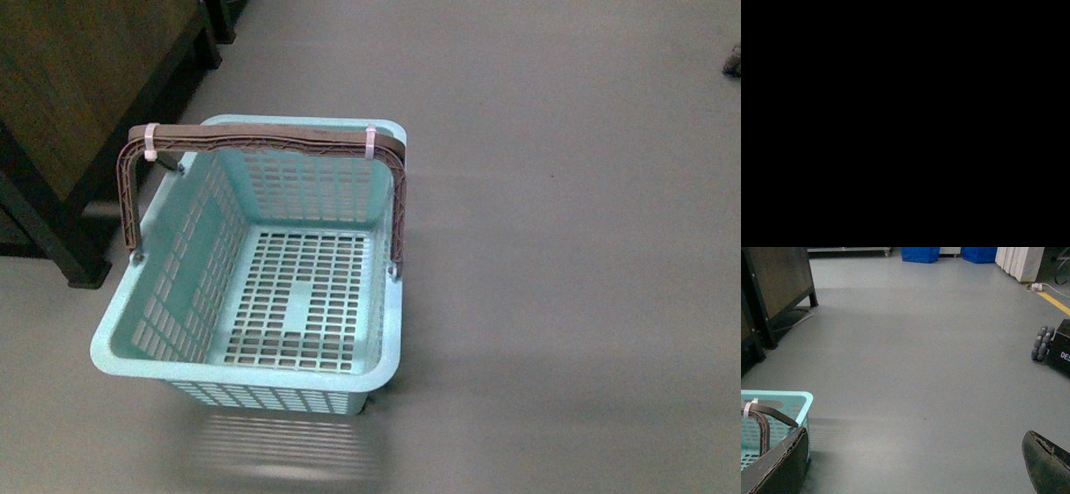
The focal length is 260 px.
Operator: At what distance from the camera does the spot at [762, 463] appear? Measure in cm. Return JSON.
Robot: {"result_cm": 7.3}
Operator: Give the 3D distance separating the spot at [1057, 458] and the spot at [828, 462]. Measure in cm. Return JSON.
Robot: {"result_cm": 72.1}
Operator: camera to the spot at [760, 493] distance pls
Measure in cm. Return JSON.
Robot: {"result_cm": 6.6}
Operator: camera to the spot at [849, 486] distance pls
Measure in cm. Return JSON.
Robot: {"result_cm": 65.4}
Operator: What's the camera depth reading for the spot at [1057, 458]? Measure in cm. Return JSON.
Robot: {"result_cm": 8.2}
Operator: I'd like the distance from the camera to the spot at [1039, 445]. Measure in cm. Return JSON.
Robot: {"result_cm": 9.1}
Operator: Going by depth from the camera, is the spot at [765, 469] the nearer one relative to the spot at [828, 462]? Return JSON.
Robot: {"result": true}
